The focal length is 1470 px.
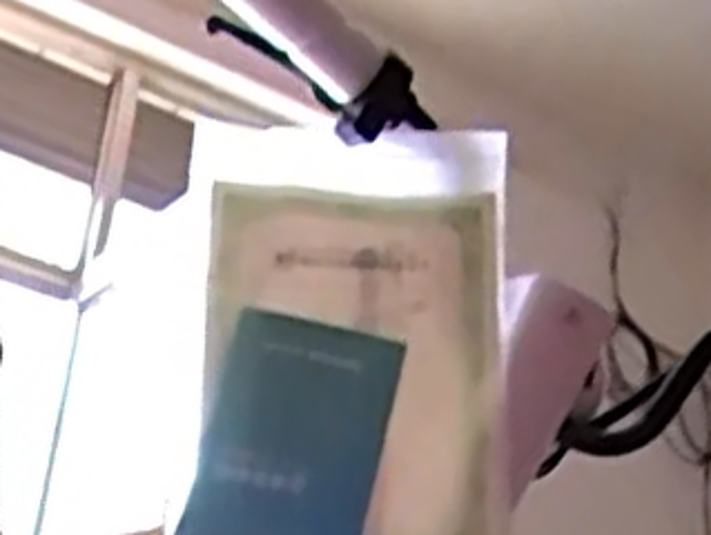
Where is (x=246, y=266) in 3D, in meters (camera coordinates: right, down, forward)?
(-0.077, -0.001, 1.048)

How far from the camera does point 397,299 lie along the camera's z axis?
41.49 inches

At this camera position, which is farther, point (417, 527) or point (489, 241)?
point (489, 241)

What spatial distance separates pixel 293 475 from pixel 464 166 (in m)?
0.262

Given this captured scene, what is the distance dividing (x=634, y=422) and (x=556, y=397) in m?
0.087

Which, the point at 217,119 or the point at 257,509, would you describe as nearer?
the point at 257,509

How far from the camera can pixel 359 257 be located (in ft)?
3.486

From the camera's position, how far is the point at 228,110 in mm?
1084

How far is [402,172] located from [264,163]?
101 millimetres

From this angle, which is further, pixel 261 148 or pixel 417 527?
pixel 261 148

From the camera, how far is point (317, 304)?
3.438 feet

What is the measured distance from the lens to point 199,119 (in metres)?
1.091

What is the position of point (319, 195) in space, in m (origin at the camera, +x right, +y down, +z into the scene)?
(-0.026, -0.053, 1.088)

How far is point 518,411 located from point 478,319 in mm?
76

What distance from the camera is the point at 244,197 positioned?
3.507 feet

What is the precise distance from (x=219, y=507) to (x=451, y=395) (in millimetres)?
176

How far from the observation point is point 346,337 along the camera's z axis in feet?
3.369

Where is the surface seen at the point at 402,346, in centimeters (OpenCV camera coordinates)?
(3.3, 5.6, 103.0)

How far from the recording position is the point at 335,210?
1081mm

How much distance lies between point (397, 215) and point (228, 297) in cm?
13.8

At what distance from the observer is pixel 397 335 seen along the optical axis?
103.8 cm
